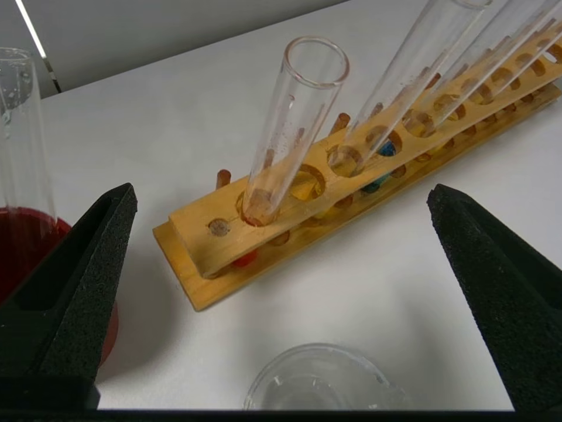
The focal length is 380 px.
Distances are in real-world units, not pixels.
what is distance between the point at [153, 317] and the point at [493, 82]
Roughly 280 millimeters

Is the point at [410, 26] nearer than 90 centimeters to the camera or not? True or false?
True

